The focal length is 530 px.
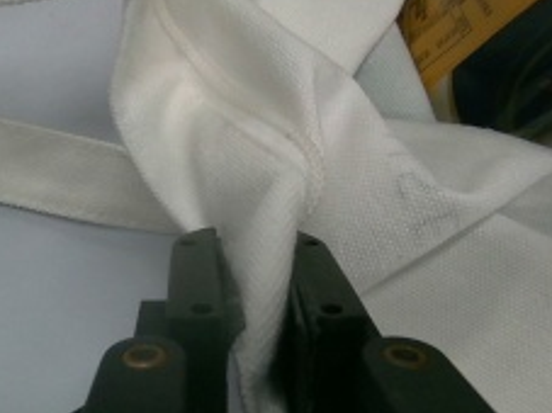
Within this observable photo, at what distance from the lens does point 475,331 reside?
10.0 centimetres

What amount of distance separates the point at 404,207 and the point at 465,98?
0.060m

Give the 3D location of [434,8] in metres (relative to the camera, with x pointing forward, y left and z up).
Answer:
(0.141, -0.038, 0.049)

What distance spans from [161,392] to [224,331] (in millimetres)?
17

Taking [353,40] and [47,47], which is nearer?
[353,40]

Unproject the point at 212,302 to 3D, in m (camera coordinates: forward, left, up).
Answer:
(0.076, 0.009, -0.014)

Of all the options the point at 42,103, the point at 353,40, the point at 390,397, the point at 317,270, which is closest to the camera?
the point at 390,397

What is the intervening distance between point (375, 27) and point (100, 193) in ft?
0.258

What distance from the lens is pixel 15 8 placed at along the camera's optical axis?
0.538 ft

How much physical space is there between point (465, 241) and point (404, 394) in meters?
0.044

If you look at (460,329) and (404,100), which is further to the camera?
(404,100)

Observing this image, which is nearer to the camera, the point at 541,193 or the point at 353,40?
the point at 541,193

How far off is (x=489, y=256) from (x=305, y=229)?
0.112 feet

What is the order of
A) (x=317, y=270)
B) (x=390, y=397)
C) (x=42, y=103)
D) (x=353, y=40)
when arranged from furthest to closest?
(x=42, y=103) → (x=353, y=40) → (x=317, y=270) → (x=390, y=397)

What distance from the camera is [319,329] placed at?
0.248 feet

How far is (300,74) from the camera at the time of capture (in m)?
0.096

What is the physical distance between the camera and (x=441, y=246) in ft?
0.333

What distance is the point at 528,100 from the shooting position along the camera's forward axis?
0.139m

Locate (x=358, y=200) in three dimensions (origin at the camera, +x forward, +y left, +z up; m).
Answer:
(0.098, -0.014, 0.001)

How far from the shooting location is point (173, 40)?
105 millimetres

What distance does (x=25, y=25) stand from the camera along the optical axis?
0.163 metres

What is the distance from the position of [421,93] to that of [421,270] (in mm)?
52

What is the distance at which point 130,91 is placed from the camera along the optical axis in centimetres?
9.7
